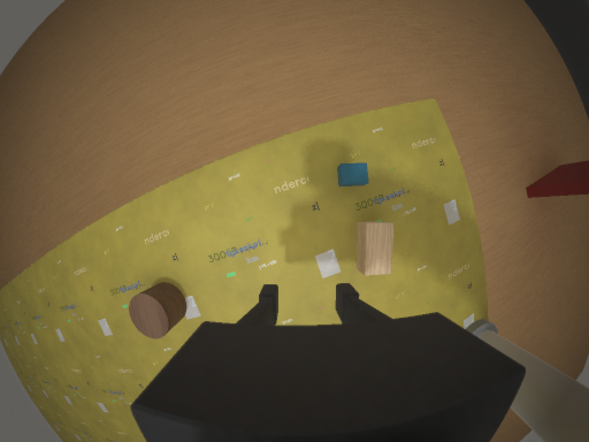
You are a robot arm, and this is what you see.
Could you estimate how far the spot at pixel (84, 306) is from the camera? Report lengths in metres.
0.255 m
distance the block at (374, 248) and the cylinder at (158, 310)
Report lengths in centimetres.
23.2 cm
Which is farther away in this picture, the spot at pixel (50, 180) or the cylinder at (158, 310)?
the spot at pixel (50, 180)
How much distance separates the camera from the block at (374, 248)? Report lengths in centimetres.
22.1 cm
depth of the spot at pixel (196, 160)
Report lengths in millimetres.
1126 mm
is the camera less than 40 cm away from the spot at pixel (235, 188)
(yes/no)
yes
